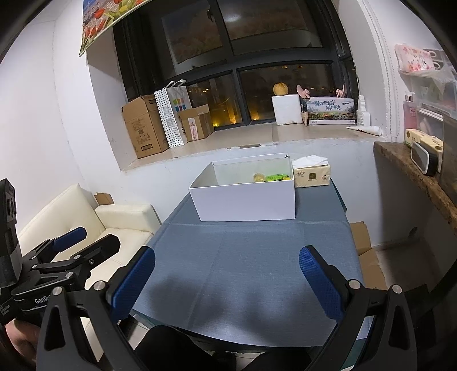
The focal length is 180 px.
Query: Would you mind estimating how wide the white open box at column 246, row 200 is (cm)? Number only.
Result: 28.2
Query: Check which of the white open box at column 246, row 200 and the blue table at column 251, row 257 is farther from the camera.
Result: white open box
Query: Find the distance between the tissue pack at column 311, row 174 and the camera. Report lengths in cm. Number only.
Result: 53.5
